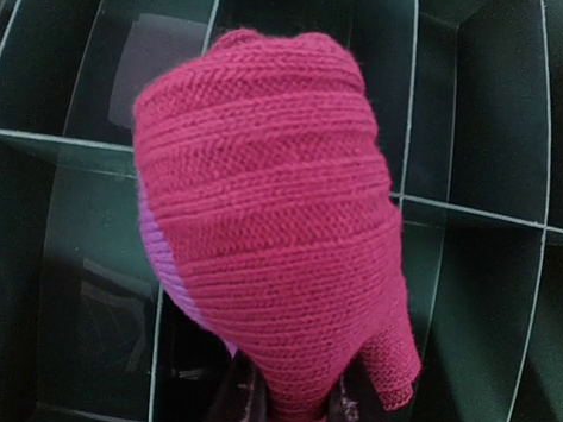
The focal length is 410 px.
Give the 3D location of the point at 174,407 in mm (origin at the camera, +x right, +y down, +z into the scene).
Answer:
(-47, 84, 158)

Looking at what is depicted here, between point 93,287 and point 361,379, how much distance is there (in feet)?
0.423

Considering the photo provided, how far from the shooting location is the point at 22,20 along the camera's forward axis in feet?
0.323

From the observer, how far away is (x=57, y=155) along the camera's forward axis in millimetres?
122

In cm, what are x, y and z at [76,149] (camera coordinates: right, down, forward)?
(-5.8, -1.8, 10.4)

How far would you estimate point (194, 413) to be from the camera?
0.160 metres

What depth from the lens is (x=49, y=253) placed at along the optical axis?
0.501ft

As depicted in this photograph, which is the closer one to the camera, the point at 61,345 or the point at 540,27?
the point at 540,27

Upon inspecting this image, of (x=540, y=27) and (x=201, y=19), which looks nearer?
(x=540, y=27)

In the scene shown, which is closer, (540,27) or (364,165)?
(364,165)

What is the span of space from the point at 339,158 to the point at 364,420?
1.61 inches

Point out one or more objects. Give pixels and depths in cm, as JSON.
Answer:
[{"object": "roll", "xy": [268, 230], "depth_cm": 5.8}]

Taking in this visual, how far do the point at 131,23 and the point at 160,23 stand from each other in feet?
0.044

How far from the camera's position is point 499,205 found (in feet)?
0.497

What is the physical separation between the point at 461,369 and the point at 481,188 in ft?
0.260

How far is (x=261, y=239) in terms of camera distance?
5.8cm

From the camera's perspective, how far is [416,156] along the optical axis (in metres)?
0.185

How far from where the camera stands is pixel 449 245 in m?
0.181
